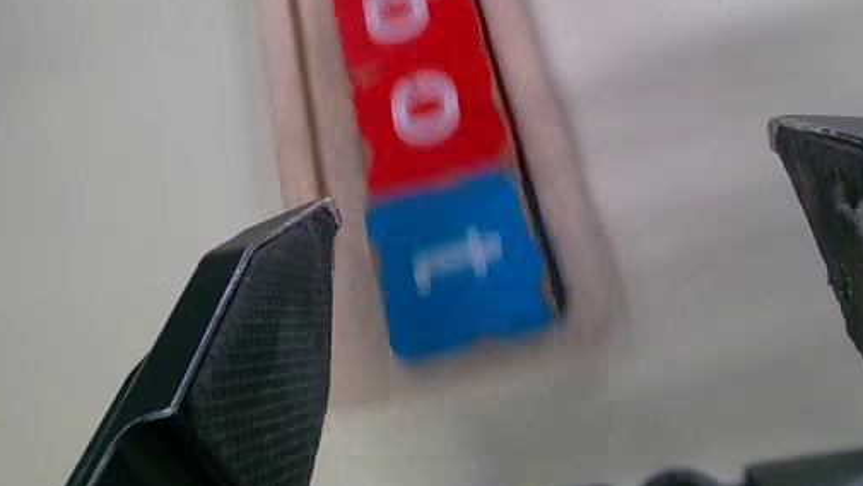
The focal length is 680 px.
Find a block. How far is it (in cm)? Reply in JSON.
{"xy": [462, 274], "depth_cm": 12.5}
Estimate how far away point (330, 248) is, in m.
0.103
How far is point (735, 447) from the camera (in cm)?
11.6
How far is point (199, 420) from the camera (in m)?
0.062
